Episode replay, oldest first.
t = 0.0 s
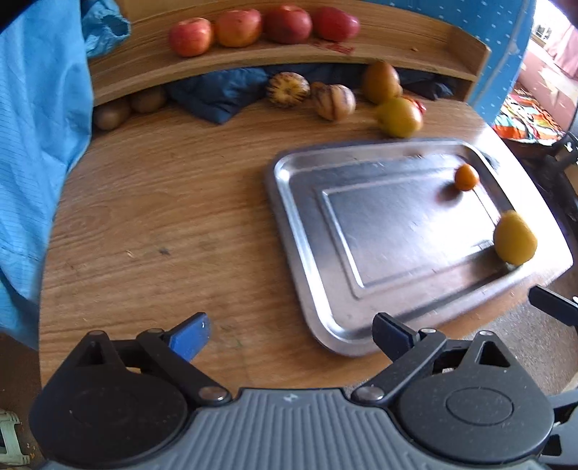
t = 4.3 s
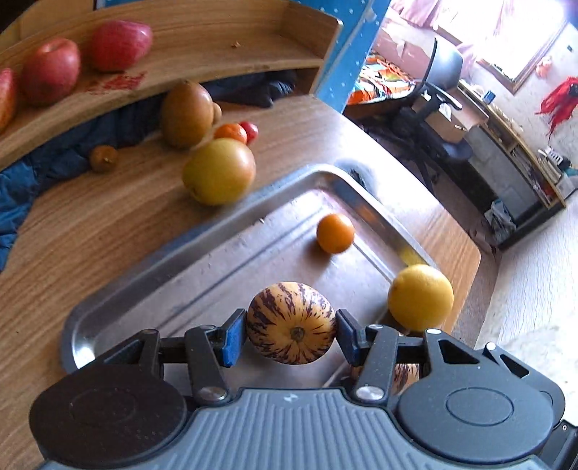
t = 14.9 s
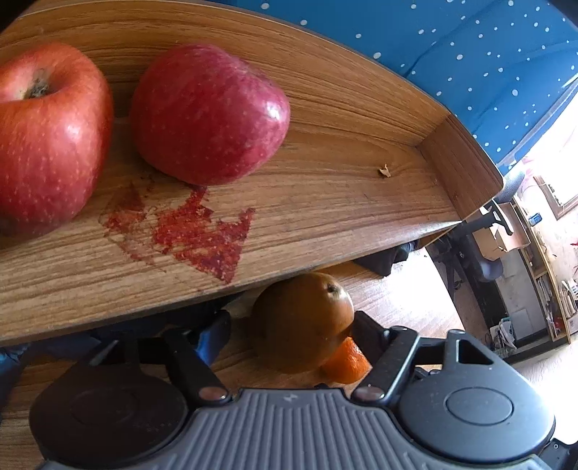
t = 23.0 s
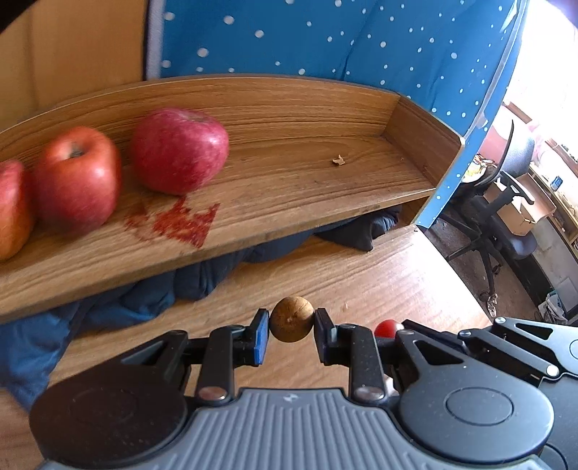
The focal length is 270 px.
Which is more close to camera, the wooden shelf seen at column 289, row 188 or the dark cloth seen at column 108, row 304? the dark cloth
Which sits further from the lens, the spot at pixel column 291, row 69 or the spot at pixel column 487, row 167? the spot at pixel column 487, row 167
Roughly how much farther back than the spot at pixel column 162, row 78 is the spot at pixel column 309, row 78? around 6 cm
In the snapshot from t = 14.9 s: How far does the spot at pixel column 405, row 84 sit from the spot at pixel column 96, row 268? around 24 cm
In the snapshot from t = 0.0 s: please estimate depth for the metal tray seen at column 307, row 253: around 22 cm
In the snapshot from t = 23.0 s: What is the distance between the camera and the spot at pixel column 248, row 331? around 10 cm
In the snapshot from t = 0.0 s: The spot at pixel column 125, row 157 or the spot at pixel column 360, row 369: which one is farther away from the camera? the spot at pixel column 125, row 157
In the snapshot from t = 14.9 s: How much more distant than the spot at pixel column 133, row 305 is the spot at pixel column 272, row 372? around 8 cm
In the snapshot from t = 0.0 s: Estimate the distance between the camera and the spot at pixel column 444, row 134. around 33 cm
